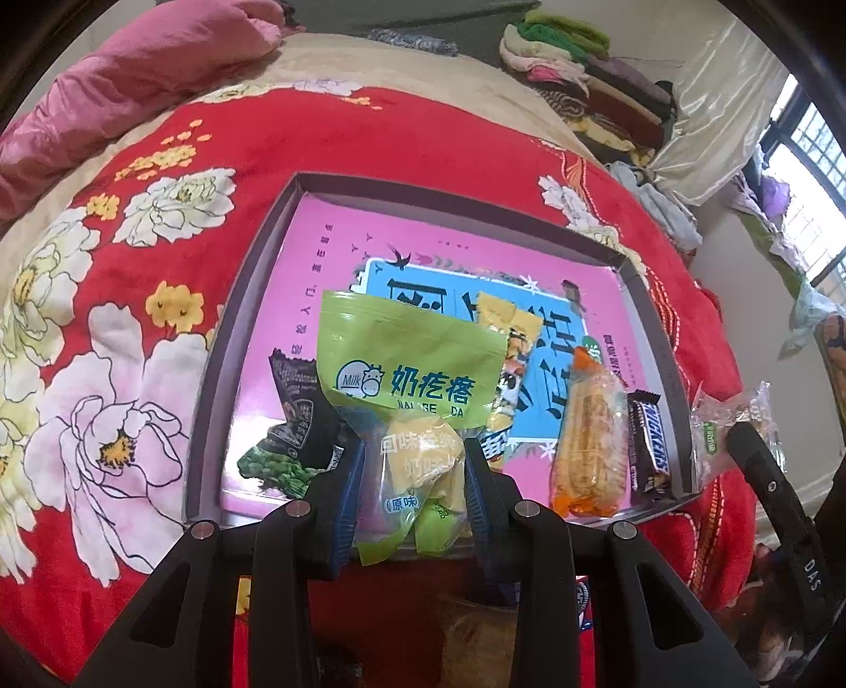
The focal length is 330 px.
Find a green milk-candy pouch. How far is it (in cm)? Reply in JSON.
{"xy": [407, 365], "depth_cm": 11.5}
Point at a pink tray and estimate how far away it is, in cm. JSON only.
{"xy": [338, 233], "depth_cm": 20.8}
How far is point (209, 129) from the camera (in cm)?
24.3
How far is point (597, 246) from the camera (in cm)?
25.1
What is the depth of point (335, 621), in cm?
10.6
